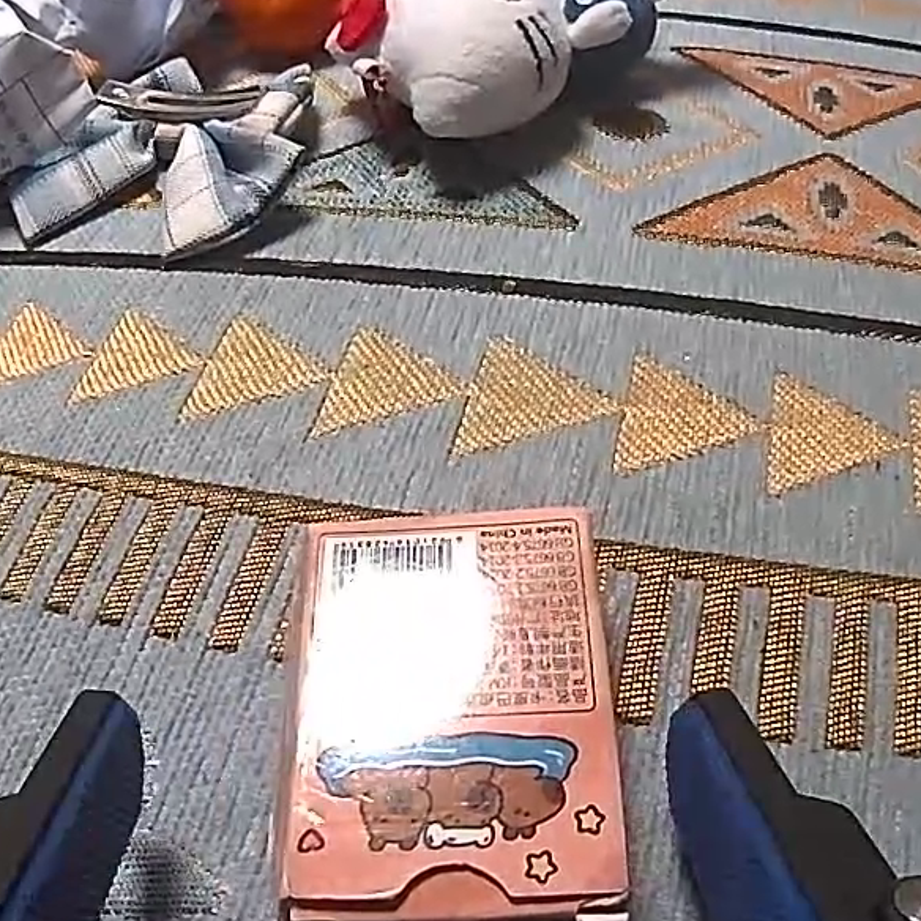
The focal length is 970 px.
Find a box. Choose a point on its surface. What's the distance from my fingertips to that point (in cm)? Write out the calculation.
Where the fingertips would meet: at (405, 723), depth: about 12.9 cm
Box: at (459, 729), depth: about 11.5 cm
Forward = object depth - fingertip depth = 11.5 - 12.9 = -1.4 cm
Right of the fingertips: about 0.6 cm
Down from the fingertips: about -0.3 cm
Distance = sqrt(forward^2 + right^2 + down^2) = sqrt((-1.4)^2 + 0.6^2 + (-0.3)^2) = 1.6 cm
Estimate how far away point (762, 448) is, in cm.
16.1
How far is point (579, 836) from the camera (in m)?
0.105
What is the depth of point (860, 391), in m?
0.166
